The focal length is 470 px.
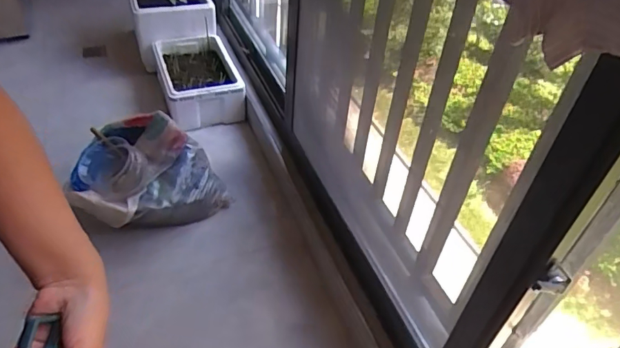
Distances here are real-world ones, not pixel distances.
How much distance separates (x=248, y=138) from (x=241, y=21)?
0.70 meters

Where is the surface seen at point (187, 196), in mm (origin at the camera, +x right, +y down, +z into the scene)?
(-381, 71, 1471)

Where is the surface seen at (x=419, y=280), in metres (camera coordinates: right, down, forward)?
(0.284, 0.277, 1.215)

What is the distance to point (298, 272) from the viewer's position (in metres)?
1.49

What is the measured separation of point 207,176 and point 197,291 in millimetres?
387

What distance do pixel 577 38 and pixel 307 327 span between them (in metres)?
1.11

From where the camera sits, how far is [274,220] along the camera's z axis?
1.64 meters

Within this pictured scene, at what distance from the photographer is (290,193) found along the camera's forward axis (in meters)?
1.66

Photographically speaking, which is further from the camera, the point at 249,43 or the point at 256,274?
the point at 249,43

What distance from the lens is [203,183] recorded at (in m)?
1.55

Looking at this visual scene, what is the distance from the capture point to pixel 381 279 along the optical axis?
1.26 metres

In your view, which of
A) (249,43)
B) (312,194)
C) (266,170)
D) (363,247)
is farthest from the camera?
(249,43)

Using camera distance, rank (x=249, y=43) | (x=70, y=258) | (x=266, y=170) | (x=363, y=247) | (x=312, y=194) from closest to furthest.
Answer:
(x=70, y=258) < (x=363, y=247) < (x=312, y=194) < (x=266, y=170) < (x=249, y=43)

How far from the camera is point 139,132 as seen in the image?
58.53 inches

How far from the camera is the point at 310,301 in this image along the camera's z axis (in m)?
1.41

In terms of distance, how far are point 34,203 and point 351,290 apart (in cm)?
104.7

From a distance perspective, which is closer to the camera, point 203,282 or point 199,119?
point 203,282

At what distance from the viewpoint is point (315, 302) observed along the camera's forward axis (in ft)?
4.58

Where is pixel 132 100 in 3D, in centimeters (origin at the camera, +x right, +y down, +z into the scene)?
(-78.5, -32.3, 209.3)

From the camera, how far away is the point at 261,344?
129.8cm

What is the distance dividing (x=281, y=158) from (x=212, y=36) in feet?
2.20

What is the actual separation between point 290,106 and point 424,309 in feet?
2.77

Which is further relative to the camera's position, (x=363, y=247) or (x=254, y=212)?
(x=254, y=212)
